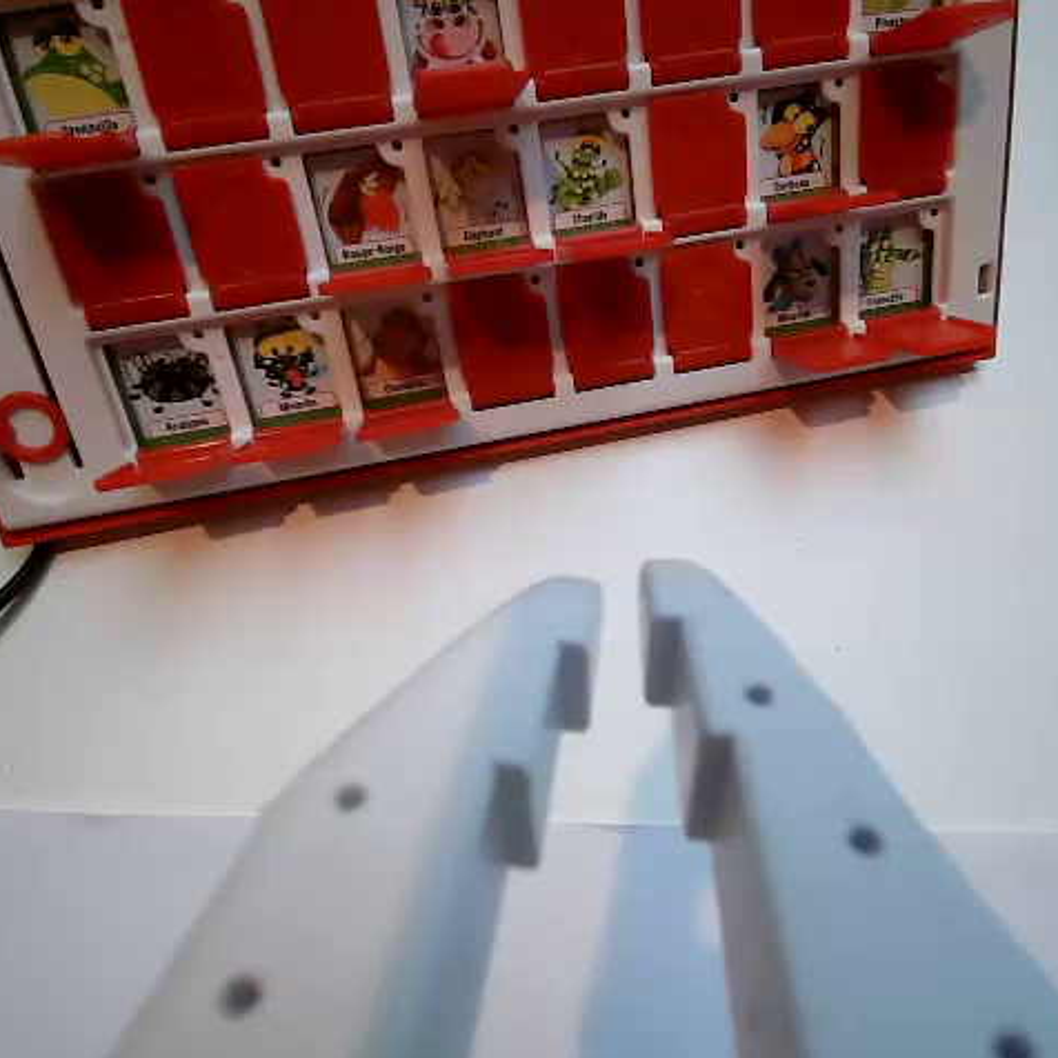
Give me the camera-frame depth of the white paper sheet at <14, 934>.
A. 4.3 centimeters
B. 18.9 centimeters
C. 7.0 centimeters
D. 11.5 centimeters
B.
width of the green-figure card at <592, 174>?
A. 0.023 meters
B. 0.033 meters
A.
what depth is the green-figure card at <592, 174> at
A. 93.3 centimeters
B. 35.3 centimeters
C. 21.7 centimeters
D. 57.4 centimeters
C.
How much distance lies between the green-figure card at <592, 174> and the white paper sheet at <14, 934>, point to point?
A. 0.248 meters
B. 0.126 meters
A.
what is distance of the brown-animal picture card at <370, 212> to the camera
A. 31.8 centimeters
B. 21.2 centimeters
B.
